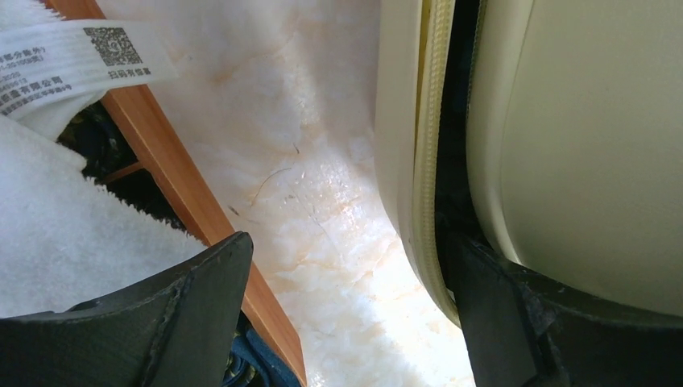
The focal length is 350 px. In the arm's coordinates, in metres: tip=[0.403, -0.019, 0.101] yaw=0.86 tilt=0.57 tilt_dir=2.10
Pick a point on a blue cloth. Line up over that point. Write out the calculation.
Blue cloth: pixel (257, 368)
Spot straight below the gripper: (320, 181)
Error right in the picture ~ -0.046 m
Error up in the picture ~ -0.095 m
Picture right, in the arm's axes = (cos(yaw), sin(yaw)) = (cos(0.86), sin(0.86)) = (0.652, 0.758)
Picture up, in the arm's axes = (-sin(yaw), cos(yaw)) = (-0.758, 0.652)
Move = error right * picture right + error up * picture up = -0.046 * (0.652, 0.758) + (-0.095) * (-0.758, 0.652) = (0.042, -0.097) m
Target = tip + move = (0.403, -0.019) + (0.042, -0.097) = (0.445, -0.116) m
Distance to move = sqrt(0.042**2 + (-0.097)**2) = 0.106 m
Lined up before the move (within 0.02 m)? 0.106 >= 0.02, so no
